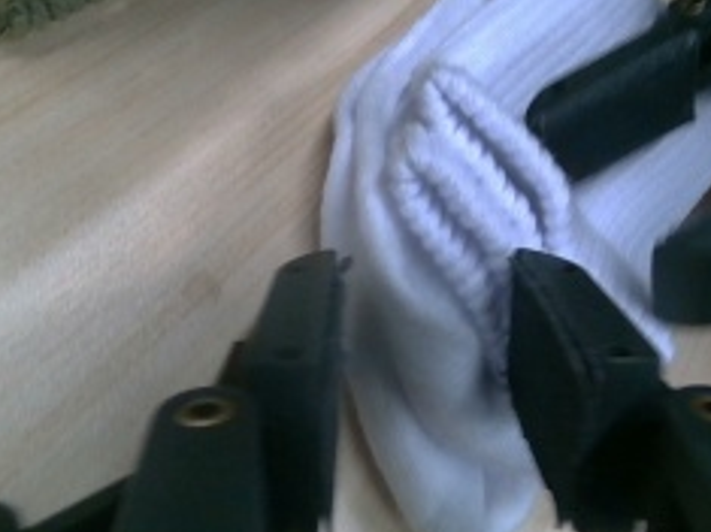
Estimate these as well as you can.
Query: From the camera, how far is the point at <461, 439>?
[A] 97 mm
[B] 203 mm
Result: [A] 97 mm
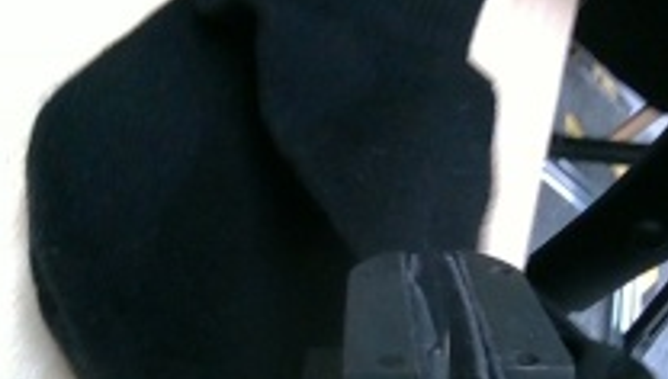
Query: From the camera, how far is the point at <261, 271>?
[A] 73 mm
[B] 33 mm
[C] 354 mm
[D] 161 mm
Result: [D] 161 mm
